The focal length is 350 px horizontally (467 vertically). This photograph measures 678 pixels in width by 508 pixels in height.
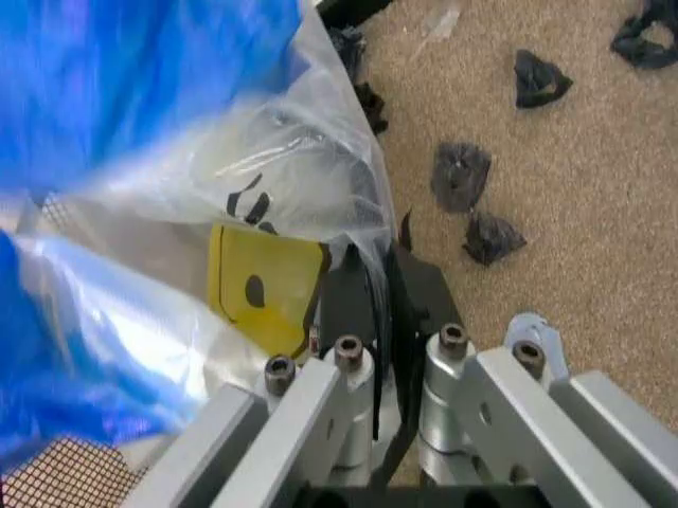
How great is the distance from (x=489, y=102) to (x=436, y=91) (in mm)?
59

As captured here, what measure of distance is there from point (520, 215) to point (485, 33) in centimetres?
16.5

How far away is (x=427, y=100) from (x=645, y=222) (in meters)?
0.225

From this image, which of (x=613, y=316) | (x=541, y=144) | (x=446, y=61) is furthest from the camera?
(x=446, y=61)

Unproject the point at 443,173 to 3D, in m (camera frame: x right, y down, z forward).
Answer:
(0.117, -0.069, 0.378)

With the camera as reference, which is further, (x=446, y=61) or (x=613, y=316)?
(x=446, y=61)

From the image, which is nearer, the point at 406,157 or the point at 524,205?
the point at 524,205

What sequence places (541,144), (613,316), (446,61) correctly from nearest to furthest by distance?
(613,316), (541,144), (446,61)

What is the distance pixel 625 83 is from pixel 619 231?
11.0 centimetres

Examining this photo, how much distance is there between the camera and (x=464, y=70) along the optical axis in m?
0.387

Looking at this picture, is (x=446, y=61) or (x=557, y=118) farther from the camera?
(x=446, y=61)

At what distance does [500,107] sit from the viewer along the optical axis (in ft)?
1.198

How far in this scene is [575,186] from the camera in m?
0.326

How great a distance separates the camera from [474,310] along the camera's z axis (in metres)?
0.342

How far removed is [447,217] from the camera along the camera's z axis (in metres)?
0.368

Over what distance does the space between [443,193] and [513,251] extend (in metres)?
0.084

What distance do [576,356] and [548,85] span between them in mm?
203

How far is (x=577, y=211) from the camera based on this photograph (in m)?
0.322

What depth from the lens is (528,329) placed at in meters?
0.320

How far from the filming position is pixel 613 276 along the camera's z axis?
30.2cm

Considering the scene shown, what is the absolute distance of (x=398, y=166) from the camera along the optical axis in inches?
15.73

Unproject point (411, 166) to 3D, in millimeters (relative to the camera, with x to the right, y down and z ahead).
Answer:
(86, -77, 394)

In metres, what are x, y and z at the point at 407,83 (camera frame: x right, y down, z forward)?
(0.085, -0.156, 0.411)
